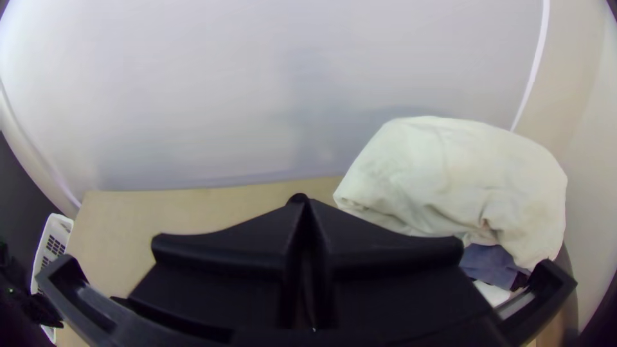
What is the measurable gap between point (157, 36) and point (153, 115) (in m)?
0.185

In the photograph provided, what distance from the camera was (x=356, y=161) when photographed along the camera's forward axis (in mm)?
234

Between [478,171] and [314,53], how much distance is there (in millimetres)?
296

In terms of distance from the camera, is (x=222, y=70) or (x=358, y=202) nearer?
(x=358, y=202)

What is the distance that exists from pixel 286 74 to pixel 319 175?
0.273 meters

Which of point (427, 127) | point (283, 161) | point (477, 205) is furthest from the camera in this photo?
point (283, 161)

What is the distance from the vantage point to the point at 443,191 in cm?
17.5

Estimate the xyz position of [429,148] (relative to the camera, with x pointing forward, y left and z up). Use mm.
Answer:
(213, -129, -1)

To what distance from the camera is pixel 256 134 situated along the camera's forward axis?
1.494 ft

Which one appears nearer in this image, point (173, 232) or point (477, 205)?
point (477, 205)

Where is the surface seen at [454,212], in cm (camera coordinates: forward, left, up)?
(16.0, -13.0, -5.8)

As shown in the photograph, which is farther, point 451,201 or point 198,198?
point 198,198

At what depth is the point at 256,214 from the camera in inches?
15.52

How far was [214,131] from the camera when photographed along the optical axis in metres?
0.440

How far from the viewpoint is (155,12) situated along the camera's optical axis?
249 mm

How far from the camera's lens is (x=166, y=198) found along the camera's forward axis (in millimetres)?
444

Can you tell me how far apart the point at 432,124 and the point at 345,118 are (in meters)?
0.219

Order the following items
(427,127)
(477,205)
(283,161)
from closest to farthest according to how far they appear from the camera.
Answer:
(477,205) < (427,127) < (283,161)

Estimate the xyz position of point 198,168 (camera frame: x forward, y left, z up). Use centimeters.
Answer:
(51.3, 28.3, -5.3)

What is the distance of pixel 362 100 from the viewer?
41.4 cm

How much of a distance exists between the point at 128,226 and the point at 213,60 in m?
0.455

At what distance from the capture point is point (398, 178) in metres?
0.206

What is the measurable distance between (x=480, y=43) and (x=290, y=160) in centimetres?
50.7
